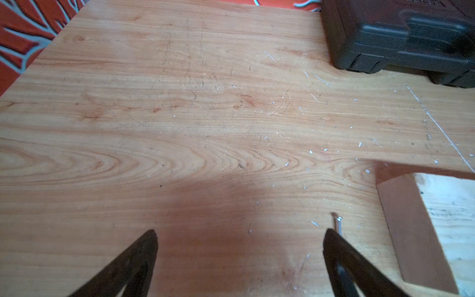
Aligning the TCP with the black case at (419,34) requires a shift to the right.
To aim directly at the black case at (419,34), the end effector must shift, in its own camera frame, up.
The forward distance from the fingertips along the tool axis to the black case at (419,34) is 21 cm.
